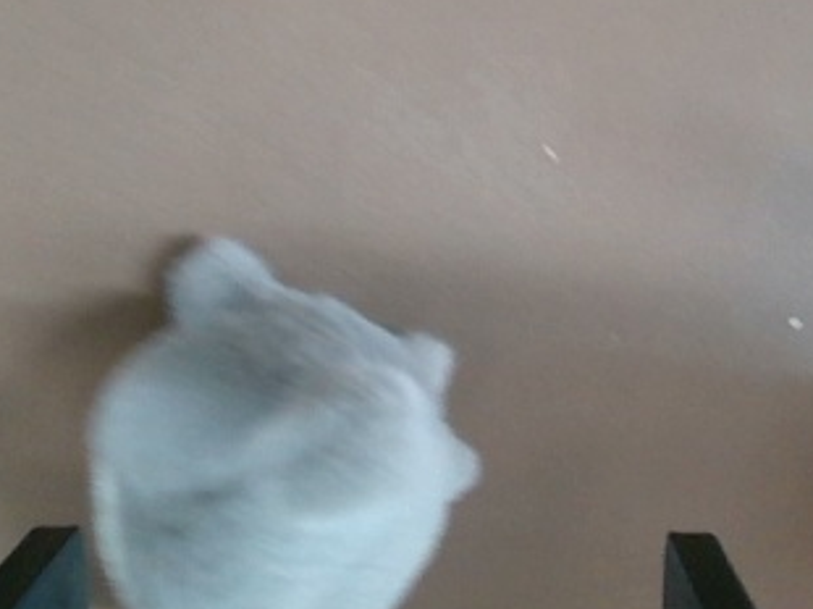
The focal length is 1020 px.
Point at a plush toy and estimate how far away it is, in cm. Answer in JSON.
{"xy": [281, 465], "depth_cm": 19.8}
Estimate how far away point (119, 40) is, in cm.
24.8
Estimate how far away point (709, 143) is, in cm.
34.8
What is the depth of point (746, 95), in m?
0.355
